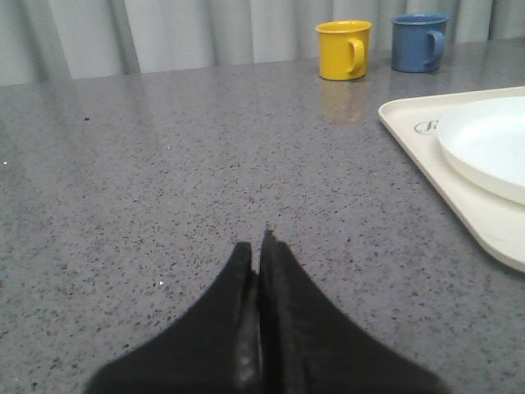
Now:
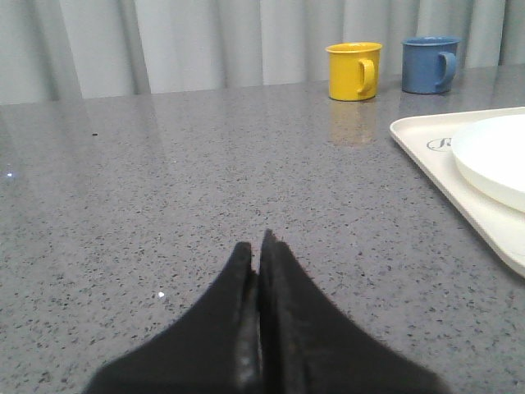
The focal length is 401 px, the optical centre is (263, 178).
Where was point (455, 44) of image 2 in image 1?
[444, 23]
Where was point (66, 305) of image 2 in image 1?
[71, 295]
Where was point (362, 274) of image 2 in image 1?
[351, 260]
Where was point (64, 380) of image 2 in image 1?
[74, 366]
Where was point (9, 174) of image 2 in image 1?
[5, 162]
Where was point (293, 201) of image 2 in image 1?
[285, 188]
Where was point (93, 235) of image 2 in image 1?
[93, 224]
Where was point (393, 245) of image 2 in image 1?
[380, 231]
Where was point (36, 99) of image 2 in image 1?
[25, 80]
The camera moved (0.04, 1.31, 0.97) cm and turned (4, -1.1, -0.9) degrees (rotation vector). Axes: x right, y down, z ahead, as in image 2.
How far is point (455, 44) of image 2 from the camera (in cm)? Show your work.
In image 1: (444, 23)
Lens distortion: small
Corrected for the turn = (444, 23) rotated by (-4, 1.1, 0.9) degrees = (451, 56)
Parallax in y = 56 − 44 = 12 px
Pixels from centre = 56 − 178 = -122 px
Depth = (focal length × move down − pixels from centre × move ahead) ÷ parallax = (401 × 1.31 − (-122) × 0.97) ÷ 12 = (525.31 − (-118.34)) ÷ 12 = 643.65 ÷ 12 = 53.6 cm
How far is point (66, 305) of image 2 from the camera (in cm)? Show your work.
In image 1: (71, 295)
Lens distortion: small
Corrected for the turn = (71, 295) rotated by (-4, 1.1, 0.9) degrees = (74, 322)
Parallax in y = 322 − 305 = 17 px
Pixels from centre = 322 − 178 = 144 px
Depth = (focal length × move down − pixels from centre × move ahead) ÷ parallax = (401 × 1.31 − 144 × 0.97) ÷ 17 = (525.31 − 139.68) ÷ 17 = 385.63 ÷ 17 = 22.7 cm
